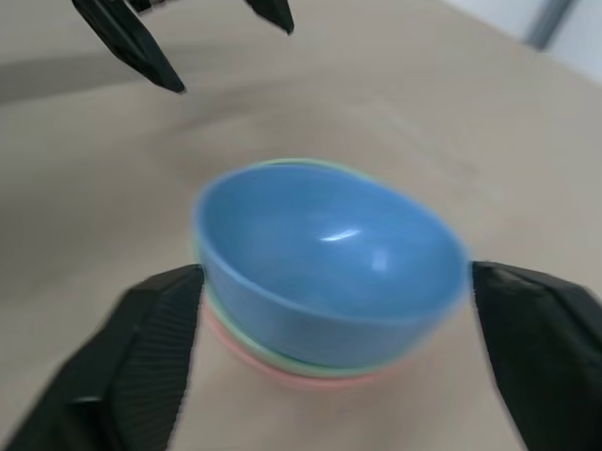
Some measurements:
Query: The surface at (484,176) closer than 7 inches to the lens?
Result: no
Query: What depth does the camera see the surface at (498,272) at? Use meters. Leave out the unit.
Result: 0.088
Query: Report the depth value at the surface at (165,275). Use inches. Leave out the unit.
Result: 3.6
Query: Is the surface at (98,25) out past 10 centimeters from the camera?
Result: yes
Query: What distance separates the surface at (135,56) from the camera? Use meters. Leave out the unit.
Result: 0.212
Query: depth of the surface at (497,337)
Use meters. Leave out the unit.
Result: 0.085
